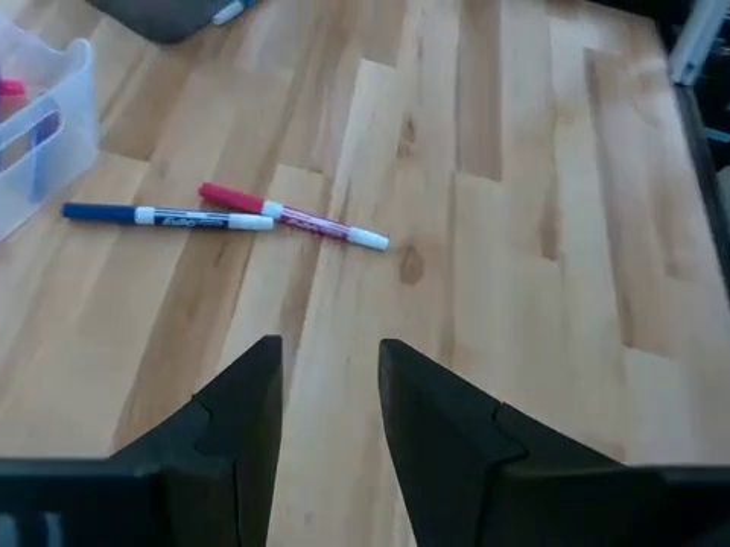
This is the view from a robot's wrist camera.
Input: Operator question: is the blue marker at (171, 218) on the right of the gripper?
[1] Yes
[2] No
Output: 2
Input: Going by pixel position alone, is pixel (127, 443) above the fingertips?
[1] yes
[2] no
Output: 2
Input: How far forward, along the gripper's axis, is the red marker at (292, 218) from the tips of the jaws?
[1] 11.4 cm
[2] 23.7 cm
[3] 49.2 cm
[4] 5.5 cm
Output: 2
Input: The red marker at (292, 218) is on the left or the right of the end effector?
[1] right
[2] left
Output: 2
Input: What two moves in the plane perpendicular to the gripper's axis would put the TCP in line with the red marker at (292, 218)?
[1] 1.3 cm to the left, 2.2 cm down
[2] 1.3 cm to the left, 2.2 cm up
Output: 1
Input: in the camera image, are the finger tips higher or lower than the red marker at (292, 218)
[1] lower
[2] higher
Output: 1
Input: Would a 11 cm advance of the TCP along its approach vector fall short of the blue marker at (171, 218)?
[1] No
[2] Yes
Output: 2
